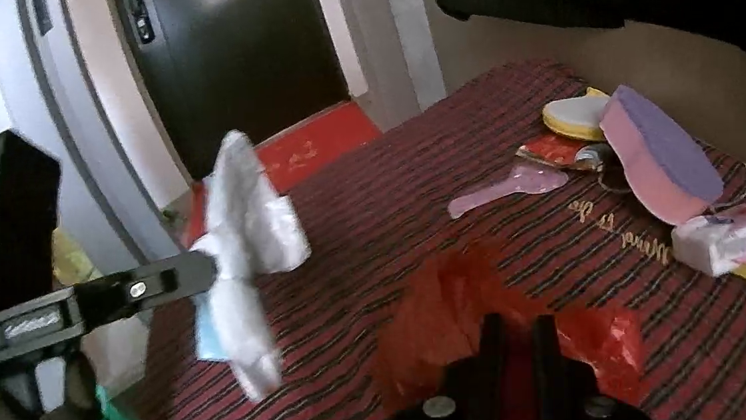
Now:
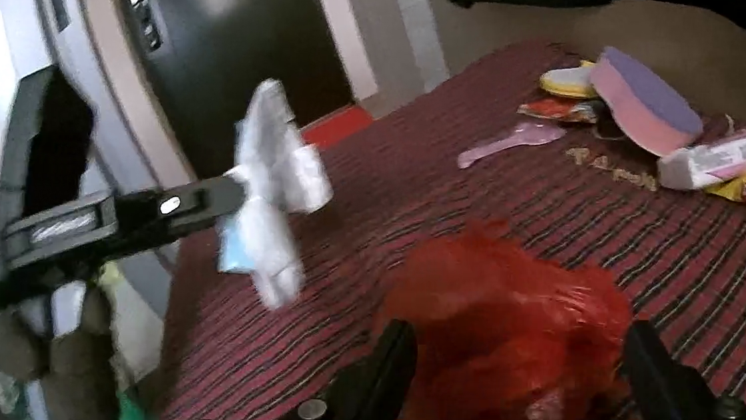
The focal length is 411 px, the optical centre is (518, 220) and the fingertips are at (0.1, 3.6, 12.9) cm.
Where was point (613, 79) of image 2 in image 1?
[626, 131]
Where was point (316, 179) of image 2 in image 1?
[292, 236]
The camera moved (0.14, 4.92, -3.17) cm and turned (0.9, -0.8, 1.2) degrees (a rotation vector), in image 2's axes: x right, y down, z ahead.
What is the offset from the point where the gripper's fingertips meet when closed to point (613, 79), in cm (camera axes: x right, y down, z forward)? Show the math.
Match in image 1: (626, 131)
Lens distortion: too large to triangulate
Depth by eye ≈ 29.3 cm
Right of the camera ≈ 7.2 cm
Down from the camera ≈ -10.7 cm
Offset = (right, down, depth) − fingertips = (7.2, -10.7, 29.3) − (0.1, 3.6, 12.9) = (7.1, -14.3, 16.4) cm
If I closed now, would that point be between the fingertips? no
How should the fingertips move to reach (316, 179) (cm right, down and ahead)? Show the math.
Match in image 1: (292, 236)
Lens distortion: too large to triangulate
Depth by eye ≈ 21.9 cm
Right of the camera ≈ -11.8 cm
Down from the camera ≈ -2.4 cm
Offset = (right, down, depth) − fingertips = (-11.8, -2.4, 21.9) − (0.1, 3.6, 12.9) = (-11.9, -6.0, 9.0) cm
If I closed now, would that point be between the fingertips? no
